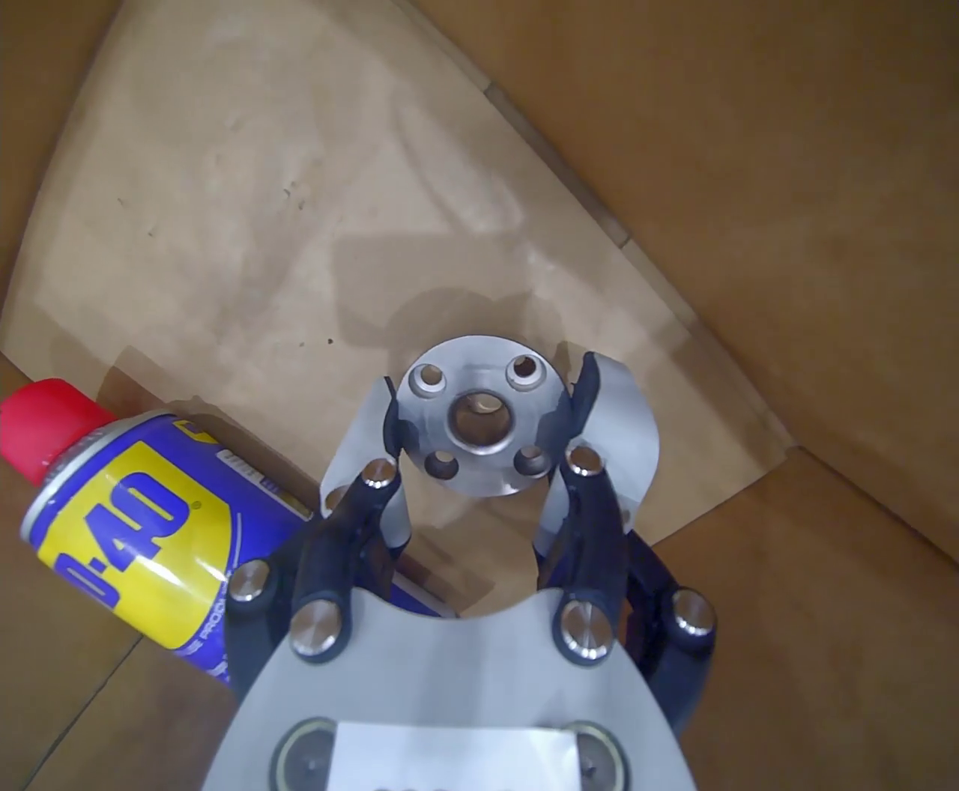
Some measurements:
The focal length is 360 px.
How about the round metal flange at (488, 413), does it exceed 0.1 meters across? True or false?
false
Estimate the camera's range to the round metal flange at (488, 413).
about 0.120 meters
